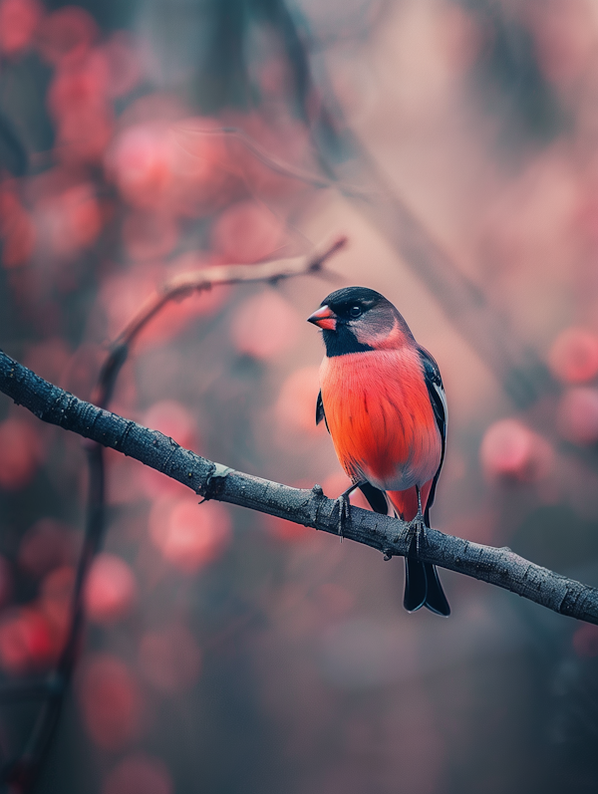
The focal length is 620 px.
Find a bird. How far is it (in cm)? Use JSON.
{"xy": [386, 418], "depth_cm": 26.1}
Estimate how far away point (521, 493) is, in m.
0.384
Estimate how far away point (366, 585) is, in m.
0.378
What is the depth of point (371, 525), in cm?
24.4
